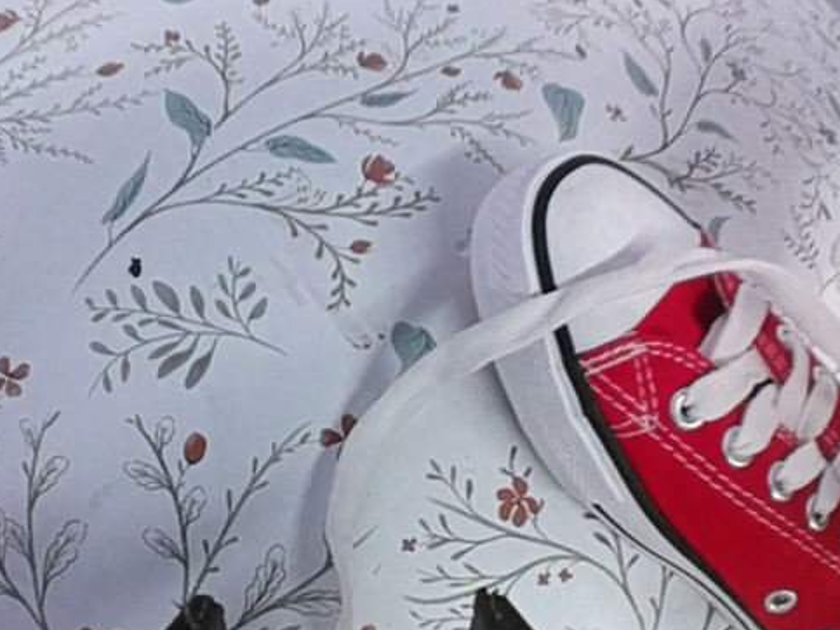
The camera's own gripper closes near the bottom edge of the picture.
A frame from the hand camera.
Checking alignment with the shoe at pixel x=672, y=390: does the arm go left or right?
right
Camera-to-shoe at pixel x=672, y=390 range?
4.8 in
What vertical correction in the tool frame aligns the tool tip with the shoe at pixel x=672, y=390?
0.8 in up
